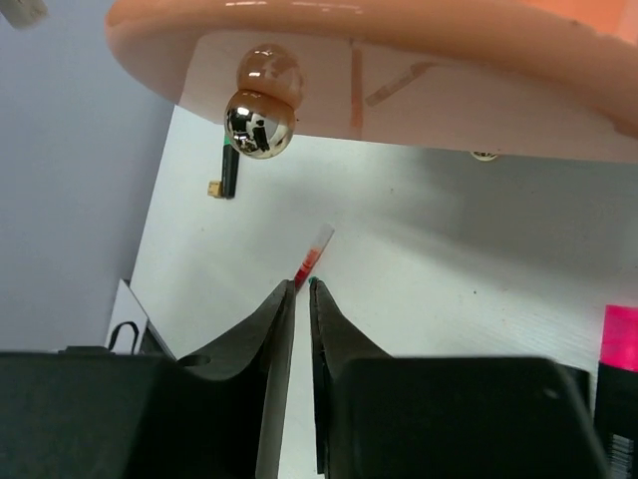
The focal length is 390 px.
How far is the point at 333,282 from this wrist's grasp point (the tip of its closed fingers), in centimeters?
23.8

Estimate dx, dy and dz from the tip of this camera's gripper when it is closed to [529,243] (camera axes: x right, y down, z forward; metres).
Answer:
(0.147, -0.018, 0.109)

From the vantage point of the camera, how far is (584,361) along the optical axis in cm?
22.8

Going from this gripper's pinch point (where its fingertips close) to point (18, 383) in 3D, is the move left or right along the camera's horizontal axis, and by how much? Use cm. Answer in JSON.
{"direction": "left", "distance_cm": 1.9}

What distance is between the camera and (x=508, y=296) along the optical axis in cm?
26.4

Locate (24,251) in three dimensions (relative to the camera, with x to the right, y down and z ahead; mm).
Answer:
(-552, 12, 723)

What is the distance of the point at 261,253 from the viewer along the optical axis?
1.575 feet

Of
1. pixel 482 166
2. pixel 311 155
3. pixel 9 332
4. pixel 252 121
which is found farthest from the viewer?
pixel 9 332

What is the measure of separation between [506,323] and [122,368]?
0.900ft

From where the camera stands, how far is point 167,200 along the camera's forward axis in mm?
721

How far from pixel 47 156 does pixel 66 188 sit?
0.210 ft

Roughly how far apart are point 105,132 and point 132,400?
842 millimetres

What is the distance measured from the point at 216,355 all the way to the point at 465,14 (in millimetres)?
75

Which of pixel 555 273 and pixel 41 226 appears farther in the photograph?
pixel 41 226

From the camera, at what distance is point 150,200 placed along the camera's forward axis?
0.83m

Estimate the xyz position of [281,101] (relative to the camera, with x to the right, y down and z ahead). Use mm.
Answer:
(-11, -44, 119)

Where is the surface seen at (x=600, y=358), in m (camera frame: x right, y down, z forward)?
(0.157, 0.063, 0.216)

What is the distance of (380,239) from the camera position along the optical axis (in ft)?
1.15

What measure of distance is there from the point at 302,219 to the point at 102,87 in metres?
0.54

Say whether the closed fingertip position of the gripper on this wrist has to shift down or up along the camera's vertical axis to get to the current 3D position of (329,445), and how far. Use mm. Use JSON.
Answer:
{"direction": "down", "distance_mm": 17}

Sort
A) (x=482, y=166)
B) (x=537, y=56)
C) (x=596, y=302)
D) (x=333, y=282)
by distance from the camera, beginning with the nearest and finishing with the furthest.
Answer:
(x=537, y=56) < (x=596, y=302) < (x=482, y=166) < (x=333, y=282)

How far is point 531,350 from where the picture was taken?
249mm

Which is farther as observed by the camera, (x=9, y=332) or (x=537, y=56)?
(x=9, y=332)

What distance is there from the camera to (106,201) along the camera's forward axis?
0.78 m

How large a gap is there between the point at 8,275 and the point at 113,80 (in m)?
0.41

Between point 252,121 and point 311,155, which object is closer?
point 252,121

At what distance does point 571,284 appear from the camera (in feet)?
0.78
